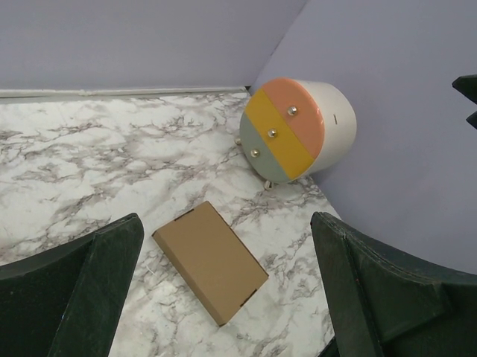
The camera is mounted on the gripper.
Before I go further, how long is the box, in mm? Tell me briefly.

Maybe 197 mm.

To pick up the box, how wide is it across, in mm? Tell me briefly.

133 mm wide.

